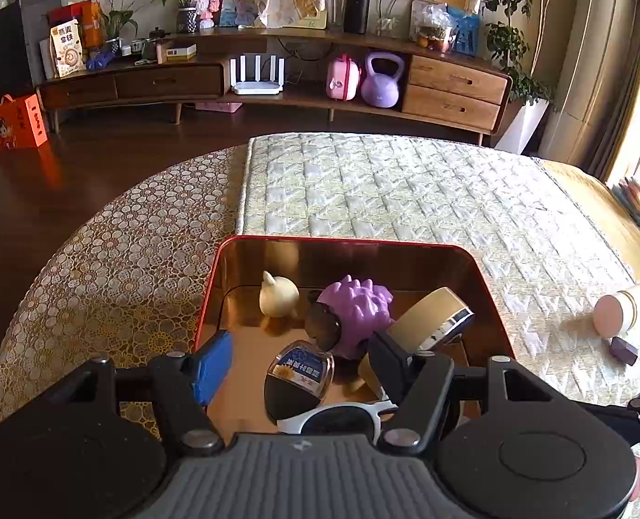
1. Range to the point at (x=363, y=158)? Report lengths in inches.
around 17.0 inches
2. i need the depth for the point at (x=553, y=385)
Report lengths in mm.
around 229 millimeters
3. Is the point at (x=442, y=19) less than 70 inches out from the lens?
yes
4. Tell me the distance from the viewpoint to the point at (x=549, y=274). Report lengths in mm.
around 326 millimeters
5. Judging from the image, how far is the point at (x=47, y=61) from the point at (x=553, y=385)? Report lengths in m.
around 2.303 meters
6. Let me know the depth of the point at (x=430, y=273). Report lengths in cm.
around 25.8 centimeters
